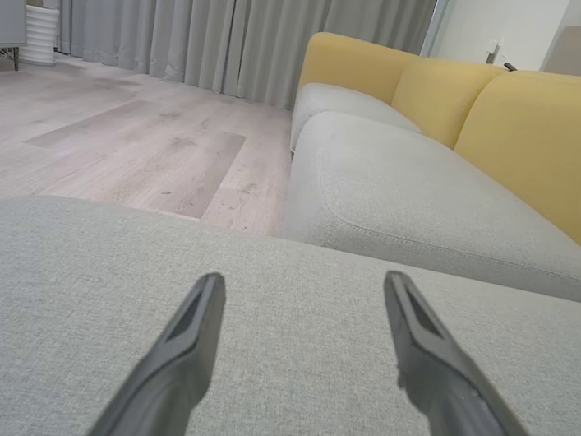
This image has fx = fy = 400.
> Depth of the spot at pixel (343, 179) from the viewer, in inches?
29.6 in.
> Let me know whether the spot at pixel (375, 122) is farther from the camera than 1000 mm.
Yes.
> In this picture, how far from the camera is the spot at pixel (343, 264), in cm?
39.6 cm.
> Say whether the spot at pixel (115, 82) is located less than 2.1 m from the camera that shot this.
No.
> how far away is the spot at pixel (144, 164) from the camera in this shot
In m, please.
1.553 m.
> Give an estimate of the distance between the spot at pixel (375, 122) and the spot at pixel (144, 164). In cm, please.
87.2 cm.
